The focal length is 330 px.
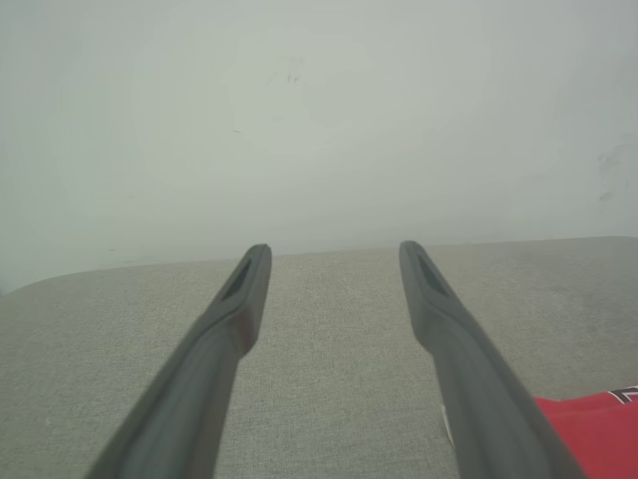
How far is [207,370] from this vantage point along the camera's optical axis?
7.0 centimetres

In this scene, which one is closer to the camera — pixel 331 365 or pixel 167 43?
pixel 331 365

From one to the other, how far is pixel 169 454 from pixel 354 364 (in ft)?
0.848

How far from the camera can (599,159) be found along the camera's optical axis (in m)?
0.685

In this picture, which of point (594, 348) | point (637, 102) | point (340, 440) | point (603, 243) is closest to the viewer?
point (340, 440)

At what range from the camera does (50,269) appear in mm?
733

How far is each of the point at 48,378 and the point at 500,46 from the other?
0.810m

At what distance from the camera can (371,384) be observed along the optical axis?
0.276 m

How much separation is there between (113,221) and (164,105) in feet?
0.855

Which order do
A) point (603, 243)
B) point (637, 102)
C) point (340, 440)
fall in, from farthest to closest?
point (637, 102), point (603, 243), point (340, 440)

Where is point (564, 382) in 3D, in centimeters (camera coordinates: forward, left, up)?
(26.2, -21.3, -12.5)

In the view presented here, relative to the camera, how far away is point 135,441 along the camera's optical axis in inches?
2.27

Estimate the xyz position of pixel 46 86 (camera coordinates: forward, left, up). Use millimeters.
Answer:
(570, 462, 260)

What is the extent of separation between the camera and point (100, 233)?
0.698 m

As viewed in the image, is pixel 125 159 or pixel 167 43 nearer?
pixel 167 43

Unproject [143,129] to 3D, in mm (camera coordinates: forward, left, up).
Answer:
(609, 316, 200)

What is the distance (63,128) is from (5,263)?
0.344 m

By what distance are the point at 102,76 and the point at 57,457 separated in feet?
1.879

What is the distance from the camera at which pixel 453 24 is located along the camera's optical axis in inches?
21.79

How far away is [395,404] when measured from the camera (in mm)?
259

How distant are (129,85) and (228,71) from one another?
17.2cm

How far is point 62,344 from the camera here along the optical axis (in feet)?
1.135
